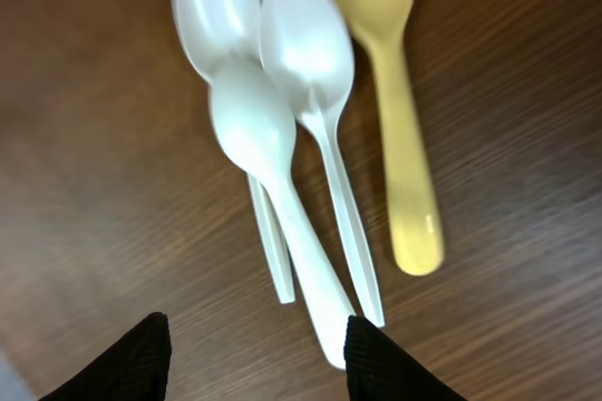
How far must the jaws travel forward to reach the level of the white spoon seen at <306, 42>?
[A] 24.1 cm [B] 15.1 cm [C] 38.5 cm [D] 9.4 cm
D

Where's the yellow spoon seen at <377, 17> relative to the claw, left or right?
[A] right [B] left
A

What's the planar correction from the current tool axis to the white spoon seen at <306, 42>?
[A] 2.0 cm to the right, 6.8 cm up [B] 2.0 cm to the left, 6.8 cm down [C] 2.0 cm to the right, 6.8 cm down [D] 2.0 cm to the left, 6.8 cm up
A

Could you estimate how far the yellow spoon seen at <377, 17> is from the camera?
[A] 44.4 cm [B] 15.2 cm [C] 26.0 cm
B

